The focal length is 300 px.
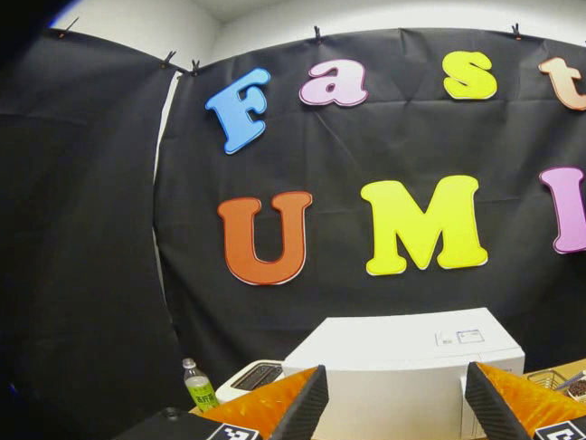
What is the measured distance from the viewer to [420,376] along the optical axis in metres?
0.328

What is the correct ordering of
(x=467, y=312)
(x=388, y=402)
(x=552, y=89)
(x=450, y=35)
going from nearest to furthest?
(x=388, y=402) → (x=467, y=312) → (x=552, y=89) → (x=450, y=35)

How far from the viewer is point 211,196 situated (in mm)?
917

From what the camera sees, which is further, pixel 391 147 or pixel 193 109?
pixel 193 109

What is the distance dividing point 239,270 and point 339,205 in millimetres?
366

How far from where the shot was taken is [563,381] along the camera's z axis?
0.293 meters

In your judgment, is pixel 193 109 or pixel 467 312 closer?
pixel 467 312

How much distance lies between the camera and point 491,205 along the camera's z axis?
651mm

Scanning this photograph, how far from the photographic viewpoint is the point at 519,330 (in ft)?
1.827

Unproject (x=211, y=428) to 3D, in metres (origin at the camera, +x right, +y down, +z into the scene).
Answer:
(-0.039, 0.078, 0.075)

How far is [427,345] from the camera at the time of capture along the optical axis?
0.387 m

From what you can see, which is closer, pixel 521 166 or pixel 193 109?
pixel 521 166

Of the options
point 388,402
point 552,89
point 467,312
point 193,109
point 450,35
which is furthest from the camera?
point 193,109

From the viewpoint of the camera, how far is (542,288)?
545mm

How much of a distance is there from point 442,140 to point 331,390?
769 mm

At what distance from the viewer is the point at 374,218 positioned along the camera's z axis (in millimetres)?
762

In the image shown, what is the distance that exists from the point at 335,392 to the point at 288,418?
0.367 meters

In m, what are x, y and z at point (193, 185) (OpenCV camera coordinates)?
(-0.344, -0.132, 0.938)

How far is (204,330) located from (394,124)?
0.944 metres

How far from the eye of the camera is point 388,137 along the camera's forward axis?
78.7 cm

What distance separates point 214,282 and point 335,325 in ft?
1.445

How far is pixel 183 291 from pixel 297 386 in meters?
0.870

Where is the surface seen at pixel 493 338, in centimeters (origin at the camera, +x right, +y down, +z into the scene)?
(30.7, 22.1, 34.5)
